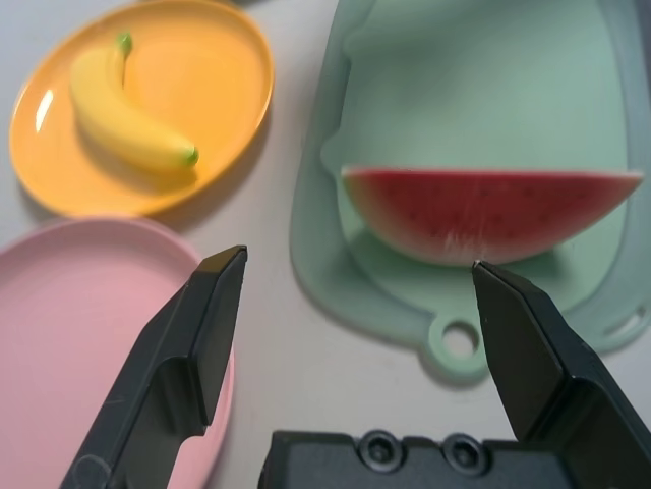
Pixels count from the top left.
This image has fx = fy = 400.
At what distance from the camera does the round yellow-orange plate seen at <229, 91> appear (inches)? 12.0in
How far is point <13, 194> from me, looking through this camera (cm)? 31.0cm
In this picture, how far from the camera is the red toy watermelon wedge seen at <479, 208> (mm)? 179mm
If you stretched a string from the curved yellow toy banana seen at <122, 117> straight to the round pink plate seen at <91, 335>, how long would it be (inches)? 6.0in
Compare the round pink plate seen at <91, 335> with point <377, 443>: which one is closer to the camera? point <377, 443>
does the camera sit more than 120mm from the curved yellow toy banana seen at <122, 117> yes
